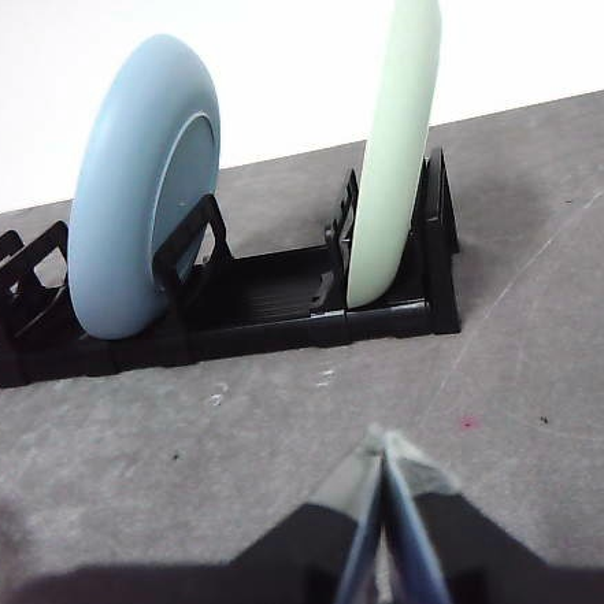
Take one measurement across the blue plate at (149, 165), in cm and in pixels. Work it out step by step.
True size ≈ 18.1 cm
Opposite edges: (102, 337), (185, 46)
Size in pixels = √((185 - 102)² + (337 - 46)²) = 303 px
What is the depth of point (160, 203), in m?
0.36
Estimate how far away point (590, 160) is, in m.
0.55
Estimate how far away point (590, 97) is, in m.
0.70
